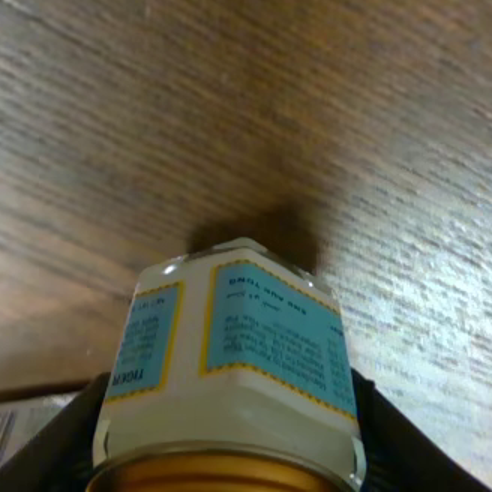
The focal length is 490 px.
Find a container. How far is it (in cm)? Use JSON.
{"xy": [228, 411], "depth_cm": 6.4}
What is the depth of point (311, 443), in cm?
6.7
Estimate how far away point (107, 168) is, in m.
0.091
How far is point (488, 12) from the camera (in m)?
0.067
